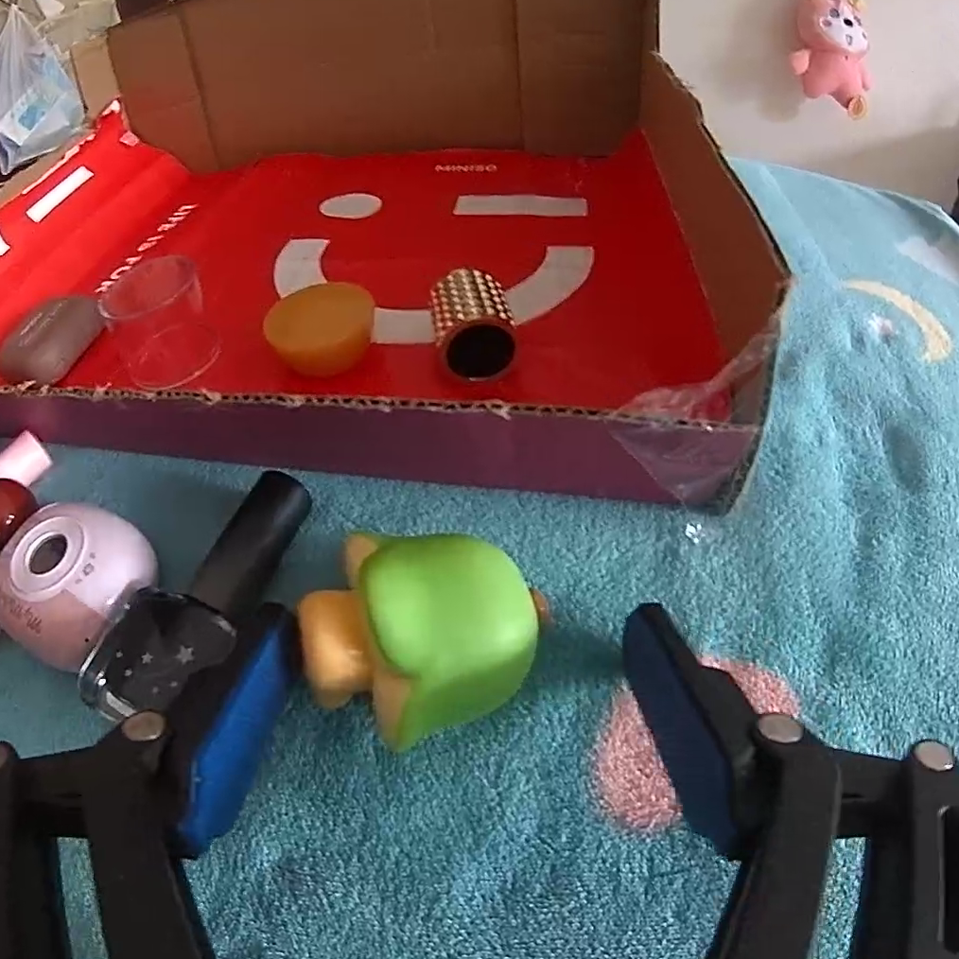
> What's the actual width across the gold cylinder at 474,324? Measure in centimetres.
~2.3 cm
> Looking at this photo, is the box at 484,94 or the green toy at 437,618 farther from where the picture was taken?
the box
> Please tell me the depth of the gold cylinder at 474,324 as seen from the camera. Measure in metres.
~0.163 m
